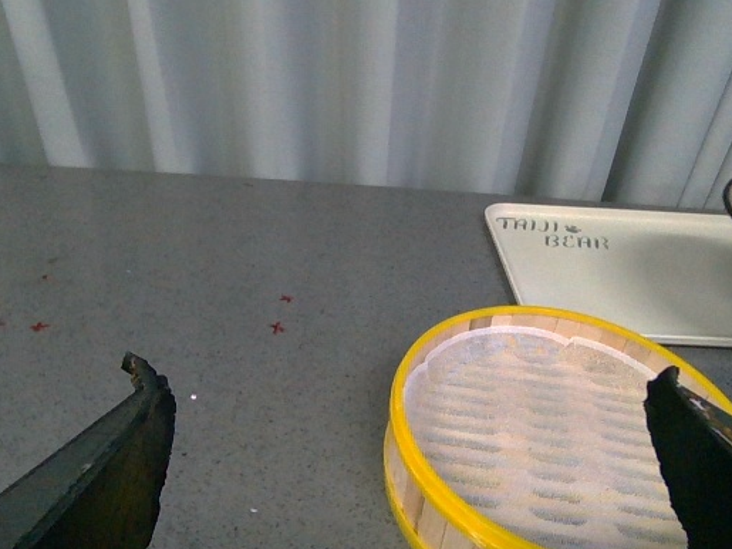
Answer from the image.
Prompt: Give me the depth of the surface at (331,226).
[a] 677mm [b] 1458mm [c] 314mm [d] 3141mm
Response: a

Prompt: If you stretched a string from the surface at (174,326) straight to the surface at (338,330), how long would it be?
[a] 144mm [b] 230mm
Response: a

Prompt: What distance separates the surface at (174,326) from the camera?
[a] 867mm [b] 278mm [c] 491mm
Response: c

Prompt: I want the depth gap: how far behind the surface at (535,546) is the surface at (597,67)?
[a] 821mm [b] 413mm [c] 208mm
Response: b

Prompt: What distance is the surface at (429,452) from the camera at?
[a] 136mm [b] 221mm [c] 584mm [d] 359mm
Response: d

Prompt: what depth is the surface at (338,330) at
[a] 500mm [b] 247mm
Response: a

